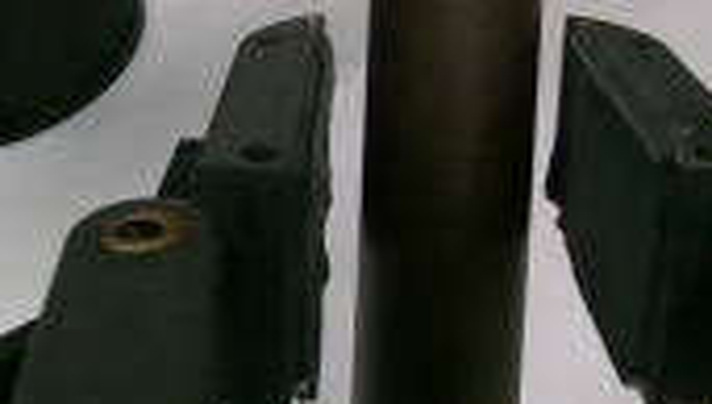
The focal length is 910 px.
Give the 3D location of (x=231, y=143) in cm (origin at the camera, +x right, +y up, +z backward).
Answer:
(-1.1, 0.5, -7.9)

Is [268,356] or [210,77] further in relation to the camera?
[210,77]

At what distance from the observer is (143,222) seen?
0.07 metres

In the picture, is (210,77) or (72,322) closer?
(72,322)

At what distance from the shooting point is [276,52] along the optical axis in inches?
3.77

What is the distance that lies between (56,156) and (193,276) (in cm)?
16.7

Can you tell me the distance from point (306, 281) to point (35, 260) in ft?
0.46

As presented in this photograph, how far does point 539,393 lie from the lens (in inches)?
7.08

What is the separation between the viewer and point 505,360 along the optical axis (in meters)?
0.10

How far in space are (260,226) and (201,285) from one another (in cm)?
1.2

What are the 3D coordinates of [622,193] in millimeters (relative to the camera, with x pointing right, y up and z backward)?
(24, 1, -82)

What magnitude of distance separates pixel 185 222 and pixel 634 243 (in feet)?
0.13

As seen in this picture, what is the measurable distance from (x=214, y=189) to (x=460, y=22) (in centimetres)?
3.0

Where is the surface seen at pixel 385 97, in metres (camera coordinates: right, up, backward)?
(0.003, 0.011, -0.094)

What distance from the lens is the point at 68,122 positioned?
22.8 centimetres

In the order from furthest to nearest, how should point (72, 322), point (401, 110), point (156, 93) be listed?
1. point (156, 93)
2. point (401, 110)
3. point (72, 322)

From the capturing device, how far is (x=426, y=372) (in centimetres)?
9.5

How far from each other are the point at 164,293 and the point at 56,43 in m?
0.17

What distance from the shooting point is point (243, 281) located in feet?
0.26

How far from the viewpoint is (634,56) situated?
0.09 metres

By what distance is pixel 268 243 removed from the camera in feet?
0.25

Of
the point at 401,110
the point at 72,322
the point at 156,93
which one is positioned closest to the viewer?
the point at 72,322
